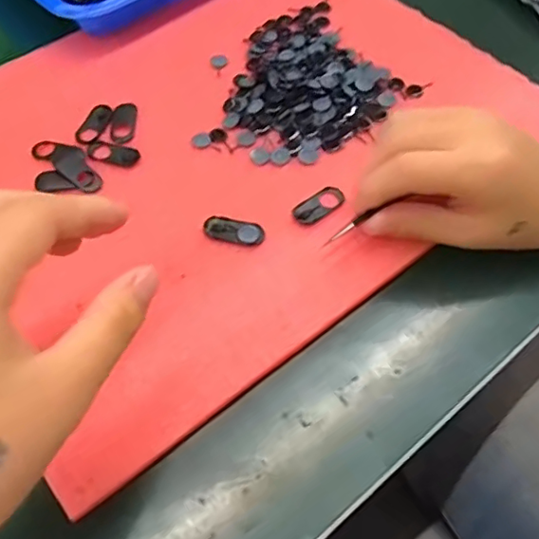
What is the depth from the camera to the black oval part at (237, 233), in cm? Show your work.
Opposite edges: (202, 225), (264, 238)
True size across the line of sight ≈ 3.2 cm
Size in the image = √((264 - 202)² + (238 - 225)²) = 63 px
Focal length ≈ 560 px
Distance from the camera = focal length · true size / size in the image = 560 · 3.2 / 63 = 28.4 cm
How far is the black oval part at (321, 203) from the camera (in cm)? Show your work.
Opposite edges: (295, 221), (342, 191)
True size across the line of sight ≈ 2.9 cm
Size in the image = √((342 - 295)² + (221 - 191)²) = 56 px
Distance from the camera = focal length · true size / size in the image = 560 · 2.9 / 56 = 29.0 cm
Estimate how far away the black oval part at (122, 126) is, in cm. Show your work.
Opposite edges: (126, 103), (120, 144)
True size across the line of sight ≈ 2.4 cm
Size in the image = √((126 - 120)² + (144 - 103)²) = 41 px
Distance from the camera = focal length · true size / size in the image = 560 · 2.4 / 41 = 32.8 cm
